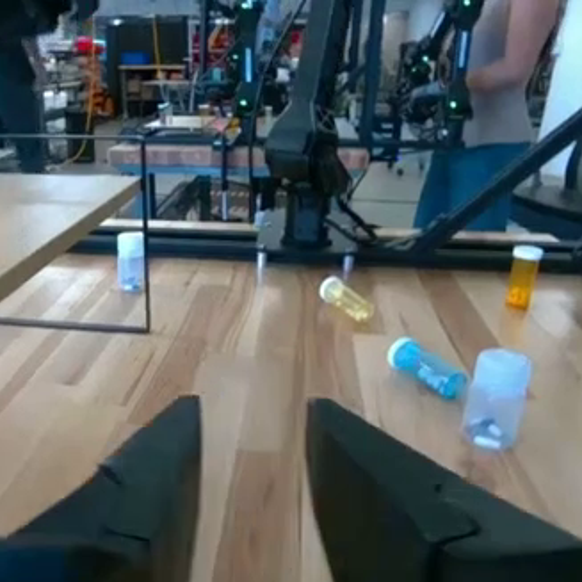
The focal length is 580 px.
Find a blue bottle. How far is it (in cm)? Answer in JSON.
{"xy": [410, 358], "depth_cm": 47.0}
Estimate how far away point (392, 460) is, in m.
0.078
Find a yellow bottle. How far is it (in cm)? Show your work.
Pixel: (335, 292)
Edges: (322, 283), (371, 315)
Span in pixels = √((371 − 322)² + (315 − 283)²) = 59 px
True span ≈ 6.3 cm
Depth = focal length × true span / span in pixels = 580 × 6.3 / 59 = 61.9 cm
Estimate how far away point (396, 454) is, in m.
0.080
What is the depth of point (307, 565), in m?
0.298
